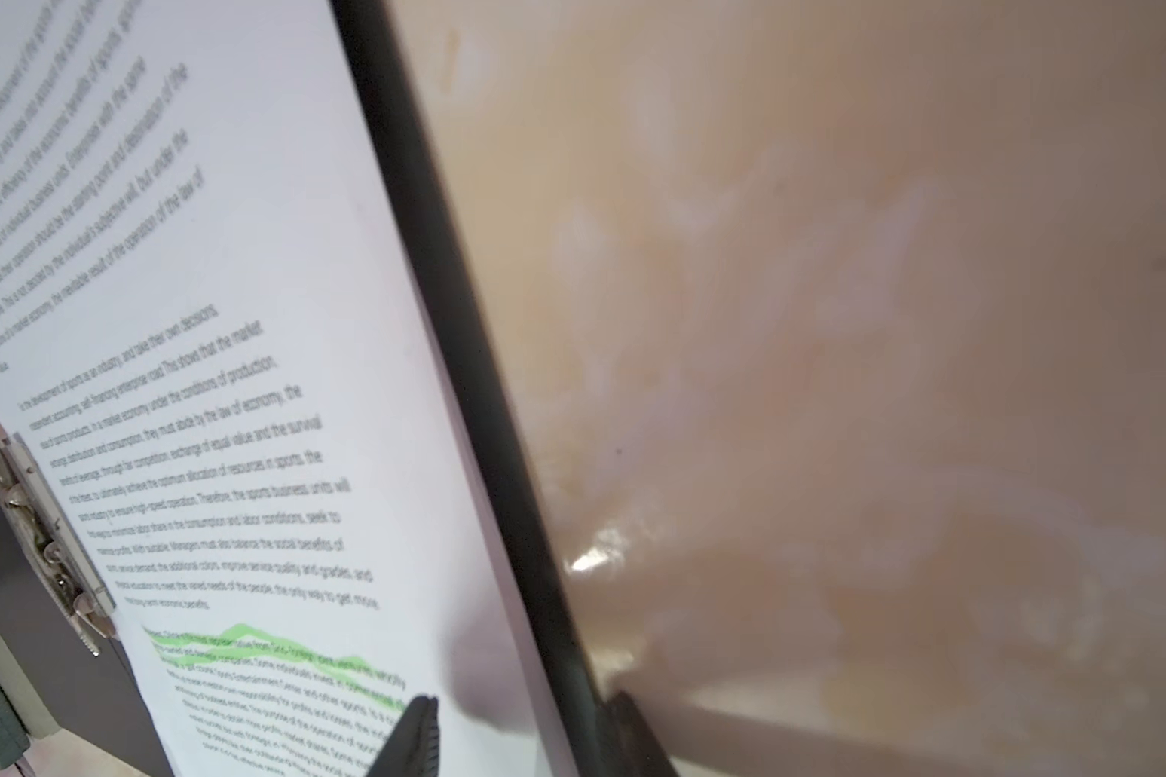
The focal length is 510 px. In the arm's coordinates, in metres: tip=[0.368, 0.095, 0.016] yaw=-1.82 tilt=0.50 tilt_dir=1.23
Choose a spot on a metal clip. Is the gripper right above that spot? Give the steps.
Metal clip: pixel (34, 521)
Spot straight below the gripper: (522, 707)
Offset right in the image ≈ -0.214 m
Offset up in the image ≈ -0.026 m (as if seen from straight overhead; perspective puts the point's pixel above the landing spot)
Image right, in the arm's axes = (cos(yaw), sin(yaw)) = (cos(-1.82), sin(-1.82)) = (-0.247, -0.969)
Image up, in the arm's axes = (-sin(yaw), cos(yaw)) = (0.969, -0.247)
Move = offset right · image right + offset up · image up = -0.214 · (-0.247, -0.969) + (-0.026) · (0.969, -0.247) = (0.028, 0.214) m
New position = tip + move = (0.368, 0.095) + (0.028, 0.214) = (0.396, 0.309) m
Distance to move = √(0.028² + 0.214²) = 0.216 m
Lined up (within 0.02 m)? 0.216 ≥ 0.02, so no
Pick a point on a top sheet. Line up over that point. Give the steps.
Top sheet: pixel (192, 295)
Spot straight below the gripper: (522, 707)
Offset right in the image ≈ -0.070 m
Offset up in the image ≈ 0.068 m
Image right, in the arm's axes = (cos(yaw), sin(yaw)) = (cos(-1.82), sin(-1.82)) = (-0.247, -0.969)
Image up, in the arm's axes = (-sin(yaw), cos(yaw)) = (0.969, -0.247)
Move = offset right · image right + offset up · image up = -0.070 · (-0.247, -0.969) + 0.068 · (0.969, -0.247) = (0.083, 0.051) m
New position = tip + move = (0.368, 0.095) + (0.083, 0.051) = (0.451, 0.146) m
Distance to move = √(0.083² + 0.051²) = 0.097 m
Lined up to begin with (within 0.02 m)? 0.097 ≥ 0.02, so no
